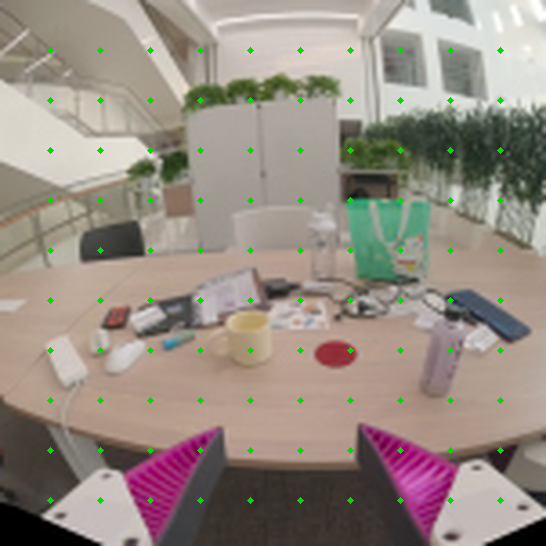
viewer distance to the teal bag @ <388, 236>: 93 cm
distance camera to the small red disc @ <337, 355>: 65 cm
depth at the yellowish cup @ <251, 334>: 61 cm
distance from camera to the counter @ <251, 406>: 53 cm
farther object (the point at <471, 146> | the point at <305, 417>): The point at <471, 146>
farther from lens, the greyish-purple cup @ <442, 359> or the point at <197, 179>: The point at <197, 179>
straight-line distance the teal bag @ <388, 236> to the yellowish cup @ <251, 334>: 56 cm
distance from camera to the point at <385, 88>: 580 cm
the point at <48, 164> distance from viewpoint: 330 cm
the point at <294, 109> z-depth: 297 cm
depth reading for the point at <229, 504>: 117 cm
